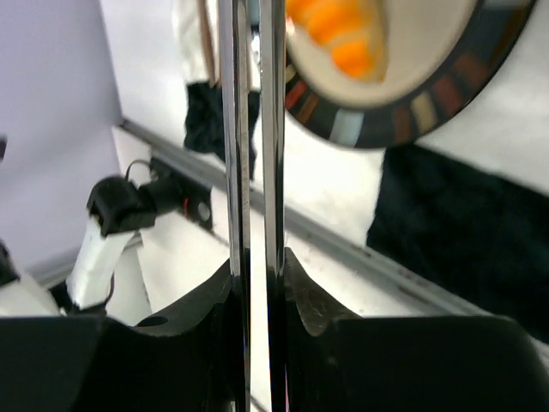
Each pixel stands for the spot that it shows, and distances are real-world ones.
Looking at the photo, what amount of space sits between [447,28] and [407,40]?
27 mm

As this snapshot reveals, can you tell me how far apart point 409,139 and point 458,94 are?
4.1cm

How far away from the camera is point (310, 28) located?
0.767 ft

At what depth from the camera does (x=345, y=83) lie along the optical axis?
0.890ft

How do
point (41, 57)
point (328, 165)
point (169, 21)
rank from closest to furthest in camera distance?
1. point (328, 165)
2. point (169, 21)
3. point (41, 57)

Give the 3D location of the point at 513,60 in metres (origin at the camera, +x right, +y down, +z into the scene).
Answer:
(0.134, -0.084, 0.190)

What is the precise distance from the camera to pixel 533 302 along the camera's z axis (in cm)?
22.5

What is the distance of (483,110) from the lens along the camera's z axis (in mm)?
211

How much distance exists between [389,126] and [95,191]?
445mm

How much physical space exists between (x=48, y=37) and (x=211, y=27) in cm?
42.9

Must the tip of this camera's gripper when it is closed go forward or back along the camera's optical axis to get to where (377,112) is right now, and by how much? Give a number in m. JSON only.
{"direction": "forward", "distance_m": 0.105}

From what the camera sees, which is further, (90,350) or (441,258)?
(441,258)

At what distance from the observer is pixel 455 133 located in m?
0.23

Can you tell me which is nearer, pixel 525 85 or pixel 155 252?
pixel 525 85

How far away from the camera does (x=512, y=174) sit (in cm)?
21.1

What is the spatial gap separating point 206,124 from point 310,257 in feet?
0.71

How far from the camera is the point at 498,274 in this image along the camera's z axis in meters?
0.24

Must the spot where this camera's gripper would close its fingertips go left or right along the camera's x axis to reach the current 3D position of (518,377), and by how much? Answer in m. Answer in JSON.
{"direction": "right", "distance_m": 0.027}

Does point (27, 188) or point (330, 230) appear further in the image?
point (27, 188)

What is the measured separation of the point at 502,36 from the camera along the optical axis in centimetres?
17.7

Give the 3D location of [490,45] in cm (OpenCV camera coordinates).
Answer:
(11.7, -8.9, 18.3)

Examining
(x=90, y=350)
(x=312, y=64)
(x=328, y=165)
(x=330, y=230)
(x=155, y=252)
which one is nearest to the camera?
(x=90, y=350)

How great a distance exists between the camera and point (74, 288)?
57.9 cm

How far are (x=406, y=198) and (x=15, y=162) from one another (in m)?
0.73

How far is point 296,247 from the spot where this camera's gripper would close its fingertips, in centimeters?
27.4

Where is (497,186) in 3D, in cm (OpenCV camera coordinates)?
(14.5, -1.4, 22.0)

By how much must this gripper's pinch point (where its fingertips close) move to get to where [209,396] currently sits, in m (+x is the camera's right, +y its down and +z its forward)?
(-0.008, 0.018, -0.083)
